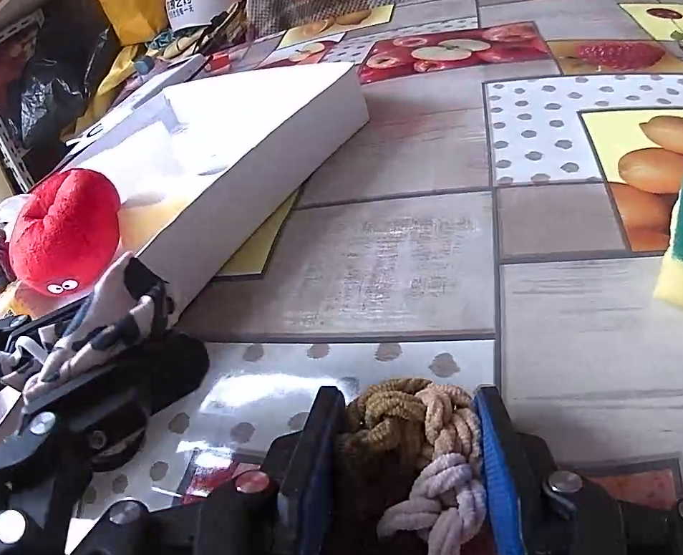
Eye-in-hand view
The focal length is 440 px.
(1) What is the depth value of the spot at pixel 644,6?
Solution: Approximately 31.7 cm
(2) What is the depth value of the spot at pixel 216,252?
Solution: Approximately 20.8 cm
(3) What is the depth value of the spot at pixel 318,35?
Solution: Approximately 50.2 cm
